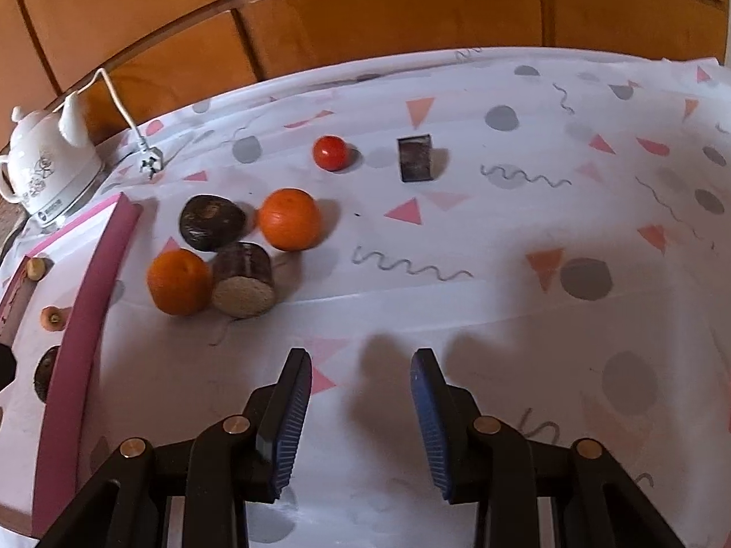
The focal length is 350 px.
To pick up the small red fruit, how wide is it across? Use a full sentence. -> The real-world width of the small red fruit is close to 2.9cm.
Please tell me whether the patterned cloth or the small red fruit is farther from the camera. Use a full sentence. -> Comparing how far the patterned cloth and the small red fruit are from the camera, the farther is the small red fruit.
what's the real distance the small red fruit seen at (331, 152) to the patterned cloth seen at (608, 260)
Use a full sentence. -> In the real scene, the small red fruit seen at (331, 152) and the patterned cloth seen at (608, 260) are separated by 21.2cm, point to point.
